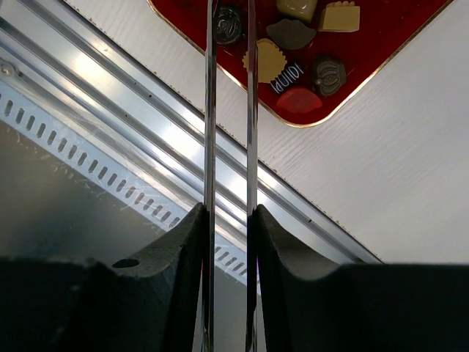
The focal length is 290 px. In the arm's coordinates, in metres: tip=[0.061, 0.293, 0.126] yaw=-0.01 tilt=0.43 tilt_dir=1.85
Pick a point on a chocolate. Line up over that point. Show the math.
Chocolate: pixel (330, 75)
Going straight down, the gripper lands at: (249, 137)
Offset right in the image ≈ 0.056 m
Offset up in the image ≈ 0.057 m
Image right, in the arm's axes = (cos(yaw), sin(yaw)) = (cos(-0.01), sin(-0.01)) = (1.000, -0.010)
Image up, in the arm's axes = (-sin(yaw), cos(yaw)) = (0.010, 1.000)
Move = offset right × image right + offset up × image up = 0.056 × (1.000, -0.010) + 0.057 × (0.010, 1.000) = (0.057, 0.056) m
Target = tip + move = (0.061, 0.293) + (0.057, 0.056) = (0.118, 0.349) m
Distance to move = √(0.057² + 0.056²) = 0.080 m
Lined up to begin with (within 0.02 m)? 0.080 ≥ 0.02, so no
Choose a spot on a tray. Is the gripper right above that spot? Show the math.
Tray: pixel (390, 22)
Going straight down, the gripper lands at: (249, 137)
Offset right in the image ≈ 0.094 m
Offset up in the image ≈ 0.091 m
Image right, in the arm's axes = (cos(yaw), sin(yaw)) = (cos(-0.01), sin(-0.01)) = (1.000, -0.010)
Image up, in the arm's axes = (-sin(yaw), cos(yaw)) = (0.010, 1.000)
Move = offset right × image right + offset up × image up = 0.094 × (1.000, -0.010) + 0.091 × (0.010, 1.000) = (0.095, 0.090) m
Target = tip + move = (0.061, 0.293) + (0.095, 0.090) = (0.156, 0.383) m
Distance to move = √(0.095² + 0.090²) = 0.131 m
Lined up (within 0.02 m)? 0.131 ≥ 0.02, so no
